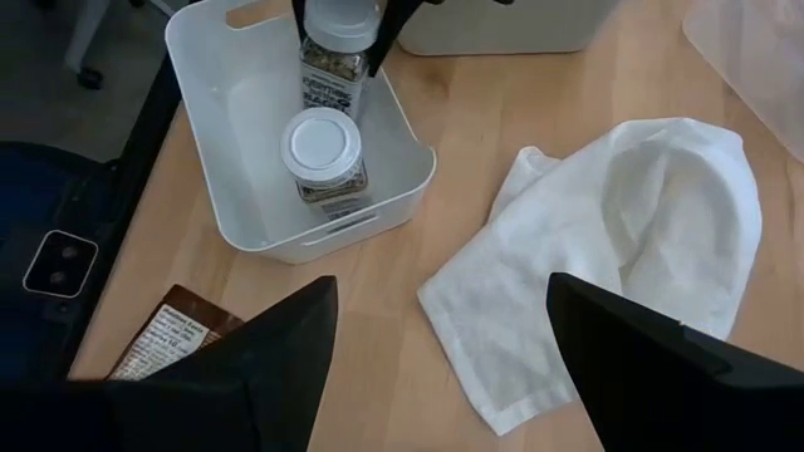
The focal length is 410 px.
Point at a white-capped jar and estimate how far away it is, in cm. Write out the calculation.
Pixel: (322, 145)
Edge pixels: (287, 170), (362, 156)
Size in the image = sqrt((362 - 287)^2 + (170 - 156)^2) = 76 px
Real size: about 4.1 cm
Depth = focal length * real size / size in the image = 410 * 4.1 / 76 = 22.1 cm
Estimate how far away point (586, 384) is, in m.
0.088
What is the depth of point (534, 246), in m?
0.289
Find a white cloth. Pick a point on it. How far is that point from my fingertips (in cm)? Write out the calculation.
Where the fingertips would meet: at (439, 295), depth: about 10.9 cm
White cloth: at (635, 215), depth: about 29.2 cm
Ahead = object depth - fingertip depth = 29.2 - 10.9 = 18.3 cm
Right of the fingertips: about 15.9 cm
Down from the fingertips: about -2.6 cm
Total distance = sqrt(ahead^2 + right^2 + down^2) = sqrt(18.3^2 + 15.9^2 + (-2.6)^2) = 24.4 cm
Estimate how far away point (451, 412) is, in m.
0.287
